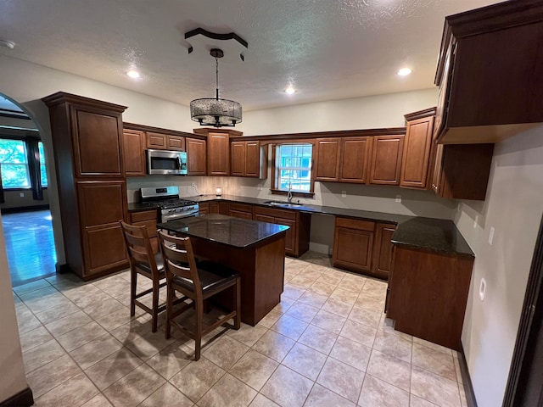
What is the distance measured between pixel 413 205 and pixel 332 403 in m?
2.97

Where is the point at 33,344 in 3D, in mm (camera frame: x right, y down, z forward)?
(-2066, 1226, 2070)

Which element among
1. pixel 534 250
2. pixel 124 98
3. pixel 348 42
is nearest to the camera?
pixel 534 250

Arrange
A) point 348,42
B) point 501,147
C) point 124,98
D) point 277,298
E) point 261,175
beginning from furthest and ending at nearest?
point 261,175
point 124,98
point 277,298
point 348,42
point 501,147

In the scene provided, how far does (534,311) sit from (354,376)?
126cm

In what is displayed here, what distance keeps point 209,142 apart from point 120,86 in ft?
5.74

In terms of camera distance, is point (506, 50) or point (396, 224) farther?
point (396, 224)

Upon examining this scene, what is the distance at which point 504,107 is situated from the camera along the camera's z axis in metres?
1.21

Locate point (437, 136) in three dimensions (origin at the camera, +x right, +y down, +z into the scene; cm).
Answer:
(129, -52, 185)

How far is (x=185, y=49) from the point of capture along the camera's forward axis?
8.22ft

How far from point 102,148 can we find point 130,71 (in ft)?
3.54

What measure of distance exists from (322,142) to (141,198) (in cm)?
329

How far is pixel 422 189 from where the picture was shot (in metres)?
3.07

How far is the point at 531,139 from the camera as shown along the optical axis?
4.41 ft

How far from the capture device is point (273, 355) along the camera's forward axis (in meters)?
2.01

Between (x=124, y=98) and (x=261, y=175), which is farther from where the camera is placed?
(x=261, y=175)

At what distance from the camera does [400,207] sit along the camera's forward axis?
3.73 m

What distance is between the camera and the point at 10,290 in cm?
153

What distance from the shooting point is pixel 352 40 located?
2211mm

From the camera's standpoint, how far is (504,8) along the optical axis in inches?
44.2

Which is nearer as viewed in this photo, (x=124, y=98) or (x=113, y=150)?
(x=113, y=150)

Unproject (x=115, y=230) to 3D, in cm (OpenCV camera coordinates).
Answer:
(-220, 38, 338)

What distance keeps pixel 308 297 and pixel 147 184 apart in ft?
11.2
